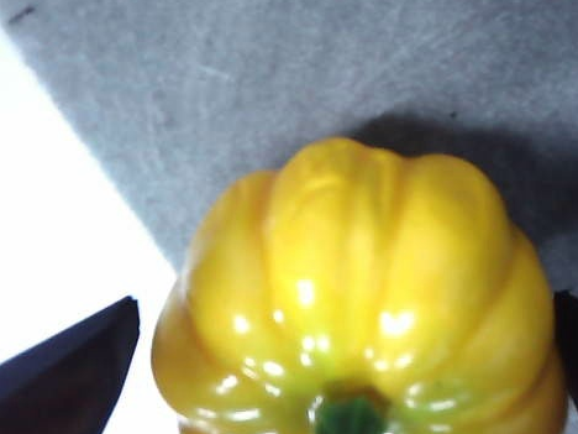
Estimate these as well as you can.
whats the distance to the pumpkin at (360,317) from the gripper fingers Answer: Around 1.4in to the pumpkin at (360,317).
